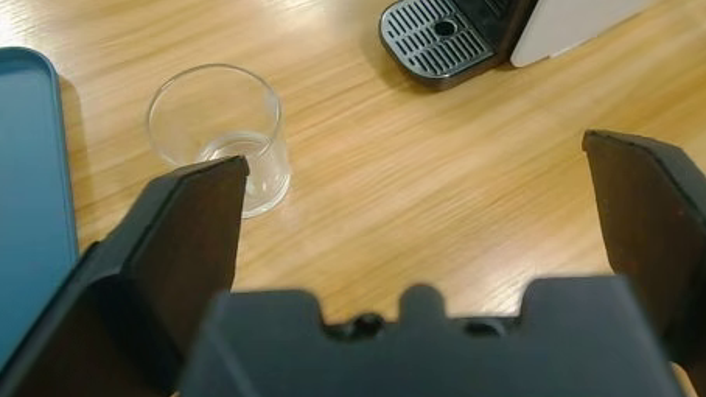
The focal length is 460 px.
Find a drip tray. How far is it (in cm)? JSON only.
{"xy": [431, 38], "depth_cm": 37.7}
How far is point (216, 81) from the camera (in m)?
0.287
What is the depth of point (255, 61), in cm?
37.4
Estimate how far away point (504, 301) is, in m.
0.322
